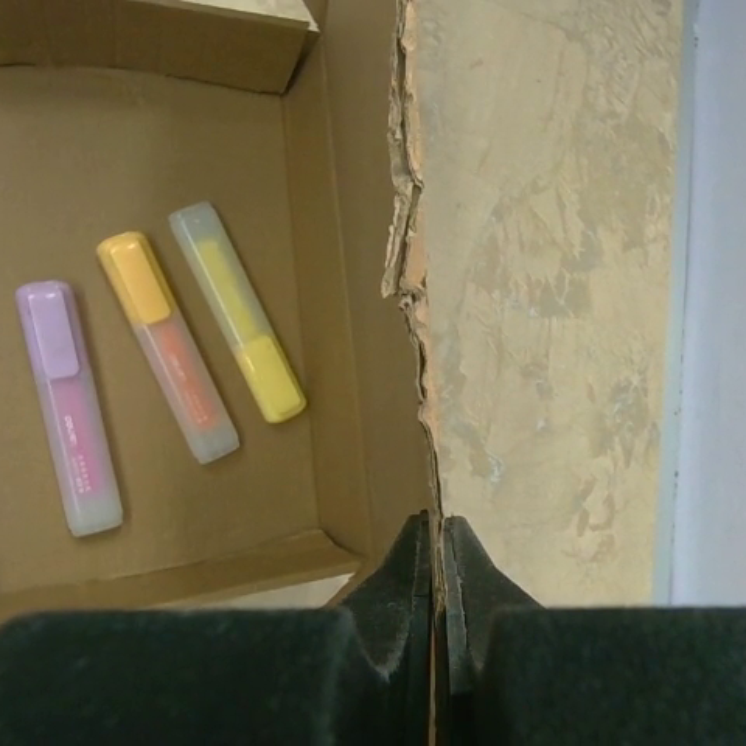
If this photo were flipped vertically, which side would the orange highlighter at (126, 255) be on, left or right?
A: left
B: right
-> A
The orange highlighter at (126, 255) gets reached by a sideways scan starting at the image centre if the scan goes which way, right or left?
A: right
B: left
-> B
With x set to the purple highlighter at (48, 311)'s center column, would img[:, :x] contain the yellow highlighter at (195, 224)'s center?
A: no
B: yes
-> A
Suppose the box at (48, 117) moved straight down the image without any sideways drift. Would it end up in the left half of the frame?
A: no
B: yes
-> B
If a laser dot intended for the purple highlighter at (48, 311) fell on the yellow highlighter at (195, 224), would the dot be off to the right or left of where it should be?
A: left
B: right
-> B
If the image were rotated by two quarter turns, would the box at (48, 117) sit on the right or left?
A: left
B: right
-> B
